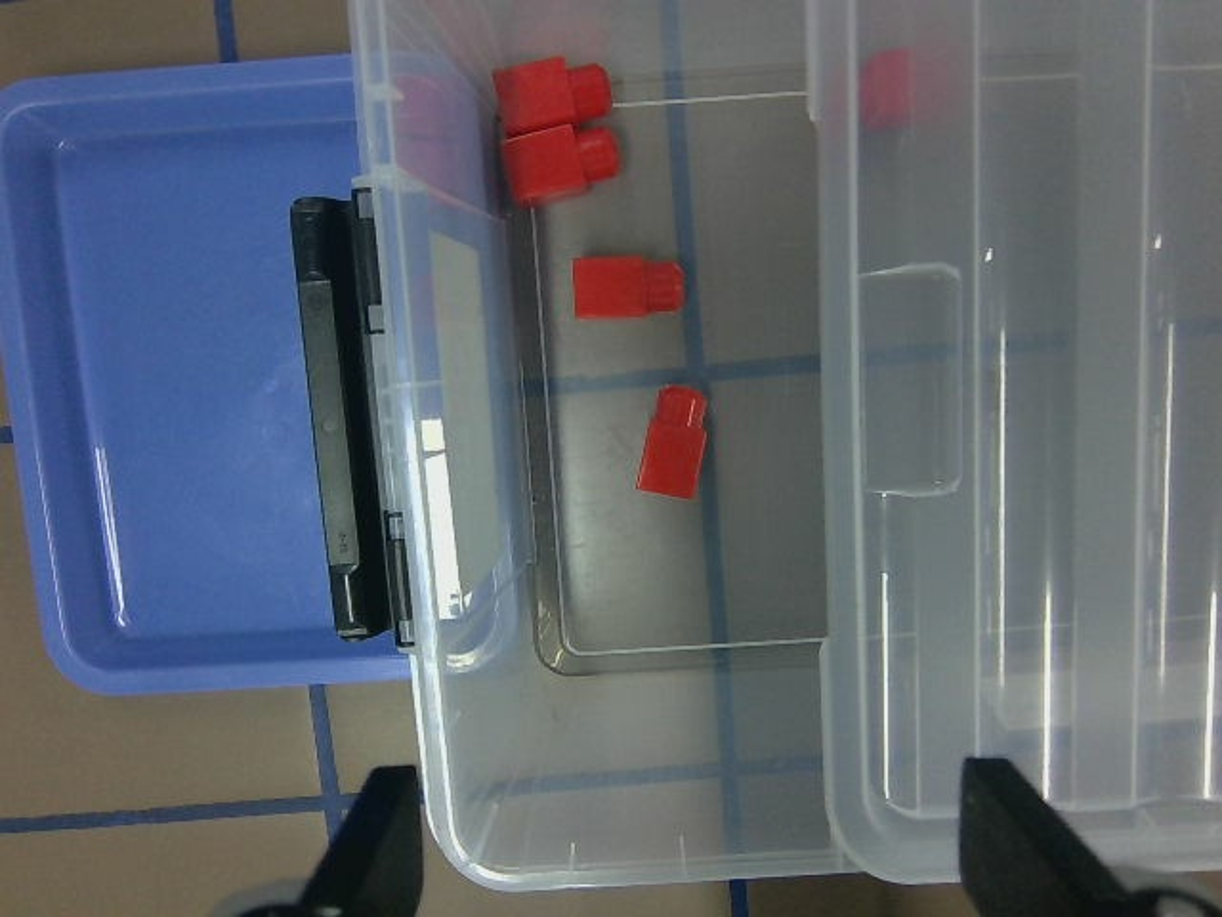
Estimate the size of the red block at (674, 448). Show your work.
True span ≈ 5.8 cm
Edge pixels: (665, 493), (687, 388)
Apparent span = √((687 − 665)² + (493 − 388)²) = 107 px
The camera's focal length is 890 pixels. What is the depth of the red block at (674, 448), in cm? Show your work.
Distance from the camera = focal length × true span / apparent span = 890 × 5.8 / 107 = 48.2 cm
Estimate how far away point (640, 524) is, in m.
0.50
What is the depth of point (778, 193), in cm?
48.1
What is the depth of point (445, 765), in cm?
34.1
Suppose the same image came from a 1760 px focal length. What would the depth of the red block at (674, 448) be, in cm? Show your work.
Distance from the camera = focal length × true span / apparent span = 1760 × 5.8 / 107 = 95.4 cm
